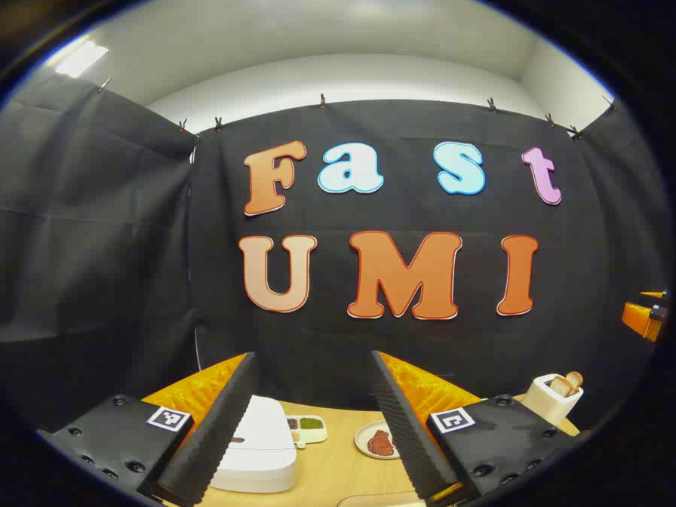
> Camera distance of pixel x=439, y=394 (centimetres)?
About 8.9cm
> What's the camera depth reading for pixel x=231, y=245 (centimetres)?
About 97.2cm
> Estimate the camera's range to pixel x=493, y=222. [centimetres]
About 69.7cm
> What's farther from the viewpoint: pixel x=364, y=318 or pixel x=168, y=99?
Pixel x=168, y=99
> Determine the distance from pixel x=464, y=330 to pixel x=403, y=369. [centimetres]
About 71.3cm
> Judging by depth only, is pixel x=403, y=369 nearer to the viewer than pixel x=464, y=330? Answer yes or no.
Yes
> In three-dimensional space, how far apart are pixel x=439, y=394 and pixel x=493, y=222 (centimetres)?
About 80.2cm
